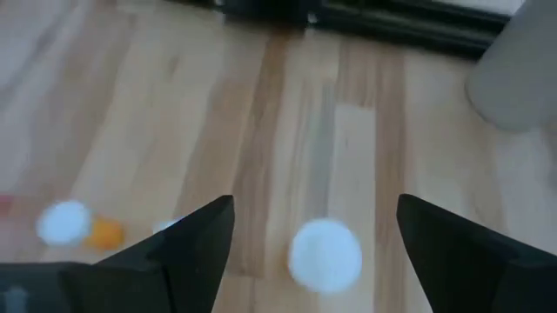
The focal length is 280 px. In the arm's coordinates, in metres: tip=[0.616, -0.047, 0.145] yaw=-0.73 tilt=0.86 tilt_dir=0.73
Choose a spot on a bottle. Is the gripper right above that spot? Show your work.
Bottle: pixel (324, 253)
Going straight down, the gripper lands at: (271, 261)
Offset right in the image ≈ 0.026 m
Offset up in the image ≈ -0.005 m (measured parallel to the ground, though from here the point appears above the landing spot)
Image right, in the arm's axes = (cos(yaw), sin(yaw)) = (cos(-0.73), sin(-0.73)) = (0.745, -0.667)
Image up, in the arm's axes = (-sin(yaw), cos(yaw)) = (0.667, 0.745)
Move = offset right * image right + offset up * image up = 0.026 * (0.745, -0.667) + (-0.005) * (0.667, 0.745) = (0.016, -0.021) m
New position = tip + move = (0.616, -0.047) + (0.016, -0.021) = (0.632, -0.068) m
Length of the move = sqrt(0.016^2 + (-0.021)^2) = 0.026 m
Lined up (within 0.02 m)? 0.026 >= 0.02, so no
